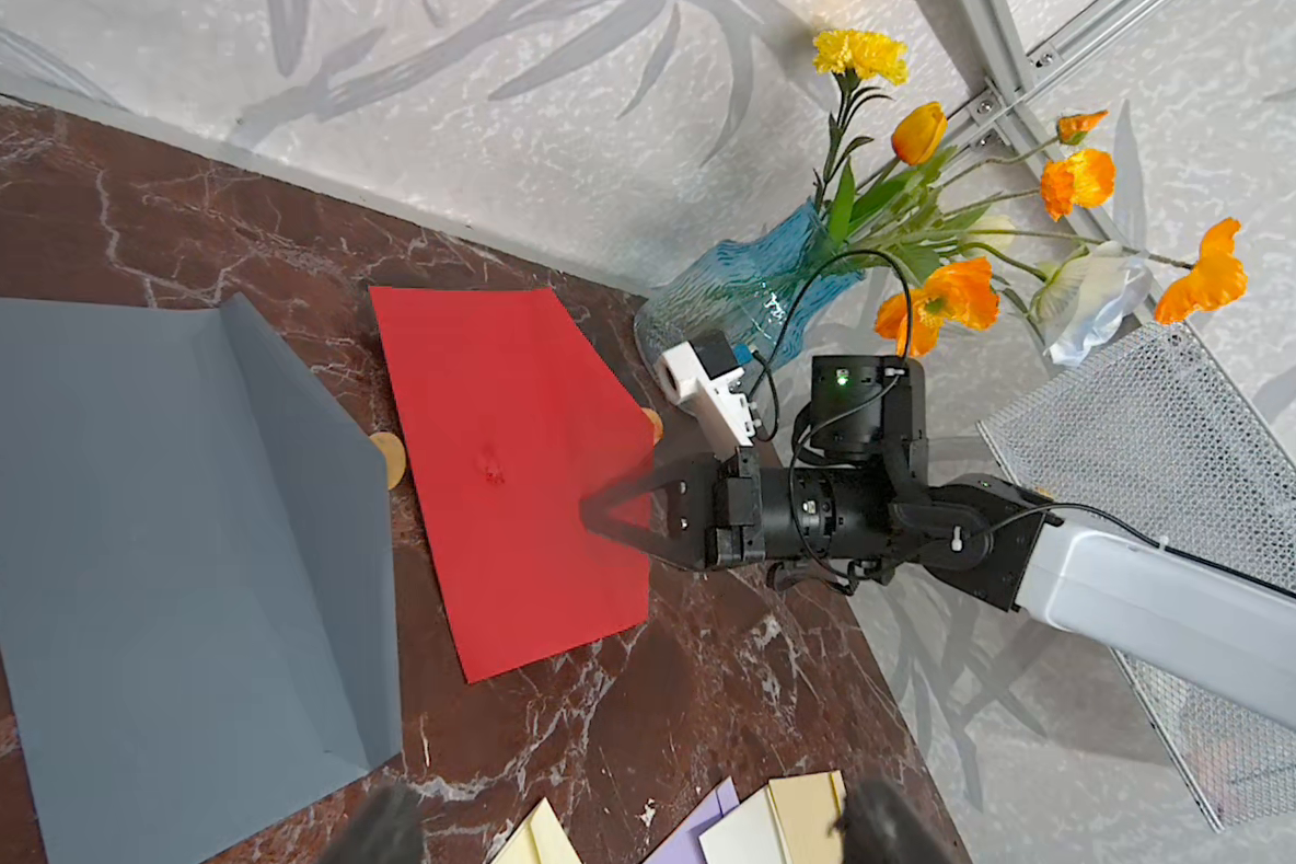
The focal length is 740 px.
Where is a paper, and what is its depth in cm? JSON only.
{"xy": [173, 475], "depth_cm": 31.5}
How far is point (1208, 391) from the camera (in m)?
0.650
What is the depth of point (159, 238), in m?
0.370
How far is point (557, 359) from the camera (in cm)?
56.6
